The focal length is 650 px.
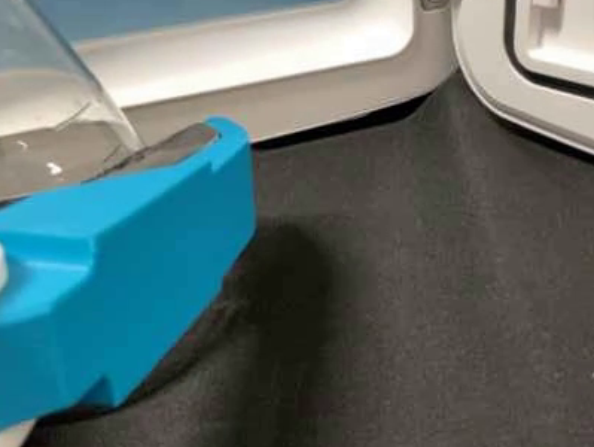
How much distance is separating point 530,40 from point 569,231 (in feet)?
0.254

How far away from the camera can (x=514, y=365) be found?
166 mm

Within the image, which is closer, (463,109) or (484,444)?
(484,444)

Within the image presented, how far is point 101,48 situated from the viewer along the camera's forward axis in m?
0.318

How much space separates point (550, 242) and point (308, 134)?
120mm

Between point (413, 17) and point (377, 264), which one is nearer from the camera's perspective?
point (377, 264)

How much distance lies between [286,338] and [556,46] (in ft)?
0.479

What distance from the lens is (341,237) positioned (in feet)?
0.723

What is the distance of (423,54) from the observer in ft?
0.897

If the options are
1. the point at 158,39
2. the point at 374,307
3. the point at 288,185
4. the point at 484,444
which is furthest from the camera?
the point at 158,39

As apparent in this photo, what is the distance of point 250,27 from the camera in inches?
12.59

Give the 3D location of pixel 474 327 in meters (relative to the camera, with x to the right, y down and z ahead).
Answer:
(0.050, 0.029, 0.178)

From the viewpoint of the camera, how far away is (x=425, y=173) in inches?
9.60

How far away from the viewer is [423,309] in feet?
0.615

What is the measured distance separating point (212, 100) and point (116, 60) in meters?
0.064

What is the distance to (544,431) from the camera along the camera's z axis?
0.491ft

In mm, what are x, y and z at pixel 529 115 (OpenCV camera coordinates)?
(92, -43, 249)

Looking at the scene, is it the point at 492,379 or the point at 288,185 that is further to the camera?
the point at 288,185

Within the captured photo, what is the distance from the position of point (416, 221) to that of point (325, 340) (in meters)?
0.060

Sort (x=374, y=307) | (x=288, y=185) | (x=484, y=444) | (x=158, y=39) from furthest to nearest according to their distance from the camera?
(x=158, y=39), (x=288, y=185), (x=374, y=307), (x=484, y=444)

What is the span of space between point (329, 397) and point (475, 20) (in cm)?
16.1

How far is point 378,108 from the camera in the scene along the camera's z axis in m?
0.282

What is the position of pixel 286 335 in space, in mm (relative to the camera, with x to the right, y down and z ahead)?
(-3, 32, 188)
